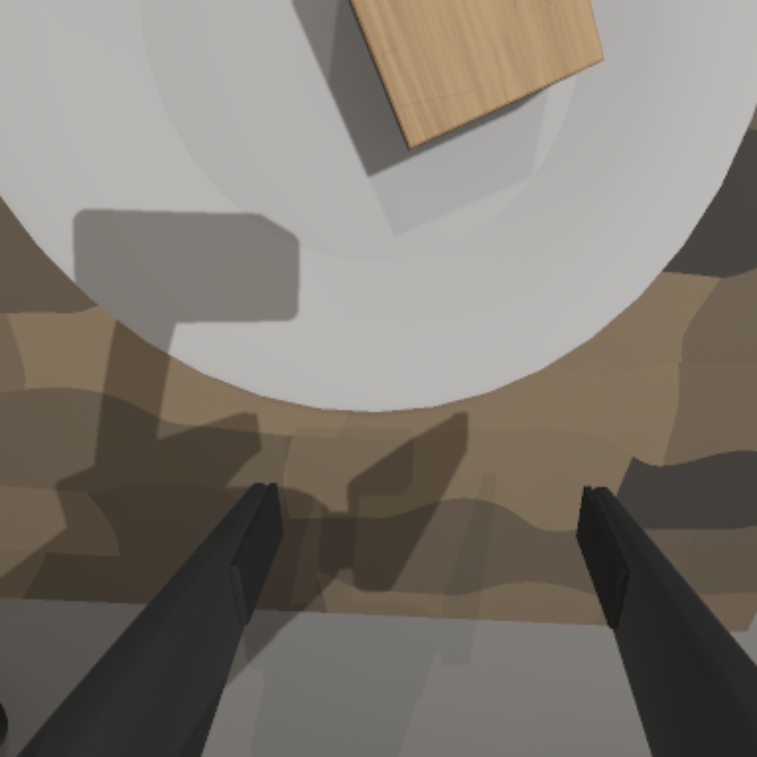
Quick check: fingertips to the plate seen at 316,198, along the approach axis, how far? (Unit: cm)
8.1

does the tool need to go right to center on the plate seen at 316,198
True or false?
False

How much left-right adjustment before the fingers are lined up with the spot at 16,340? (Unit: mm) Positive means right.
-150

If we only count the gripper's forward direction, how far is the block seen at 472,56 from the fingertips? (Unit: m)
0.037

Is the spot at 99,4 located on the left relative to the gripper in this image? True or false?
True

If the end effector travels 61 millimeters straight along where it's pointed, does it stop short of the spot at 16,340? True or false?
True

